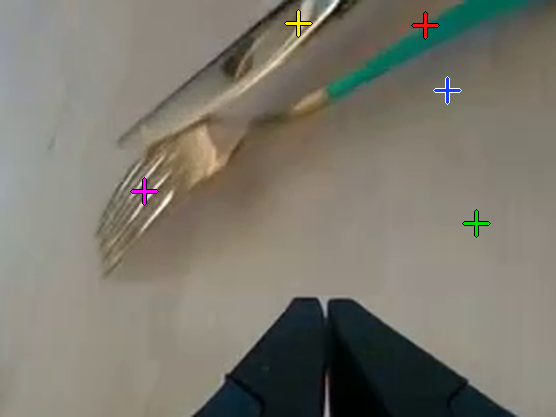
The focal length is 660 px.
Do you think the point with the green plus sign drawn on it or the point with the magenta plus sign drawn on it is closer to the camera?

point with the green plus sign drawn on it

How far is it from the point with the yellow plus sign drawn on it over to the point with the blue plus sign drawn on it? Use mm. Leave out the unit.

44

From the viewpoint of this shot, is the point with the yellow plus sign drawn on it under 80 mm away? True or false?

false

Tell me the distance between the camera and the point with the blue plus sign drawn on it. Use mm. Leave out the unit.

176

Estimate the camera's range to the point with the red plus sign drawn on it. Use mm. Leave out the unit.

182

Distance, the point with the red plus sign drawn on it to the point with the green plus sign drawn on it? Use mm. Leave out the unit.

60

